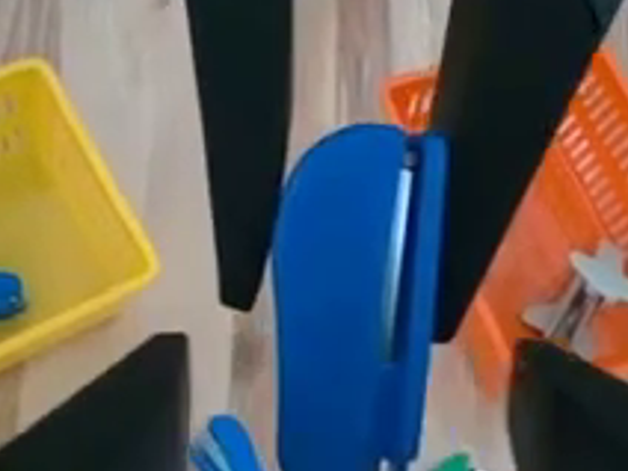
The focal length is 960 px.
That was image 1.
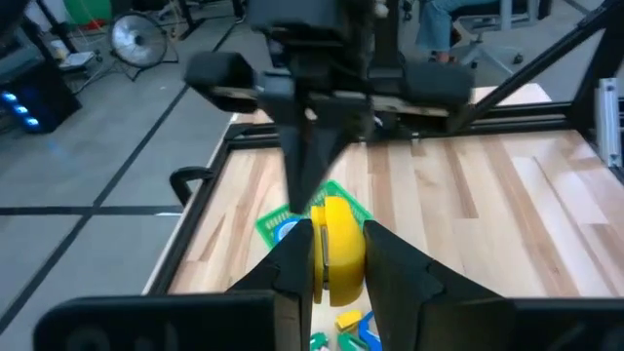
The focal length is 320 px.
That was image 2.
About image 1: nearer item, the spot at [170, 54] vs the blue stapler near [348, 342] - the blue stapler near [348, 342]
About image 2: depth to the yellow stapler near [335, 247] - 96 millimeters
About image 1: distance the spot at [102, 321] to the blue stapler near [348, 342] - 338 millimeters
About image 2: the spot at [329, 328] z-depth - 417 millimeters
